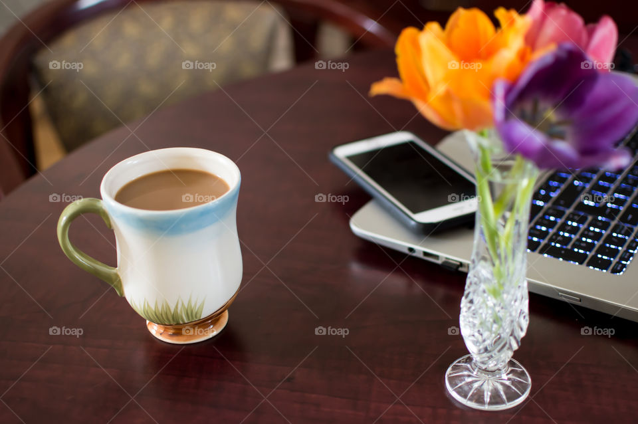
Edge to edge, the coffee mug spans 9 cm.
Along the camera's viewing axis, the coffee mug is 57 cm out.
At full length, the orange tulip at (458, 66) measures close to 8 cm.
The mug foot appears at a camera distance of 62 cm.
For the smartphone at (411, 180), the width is 6 cm.
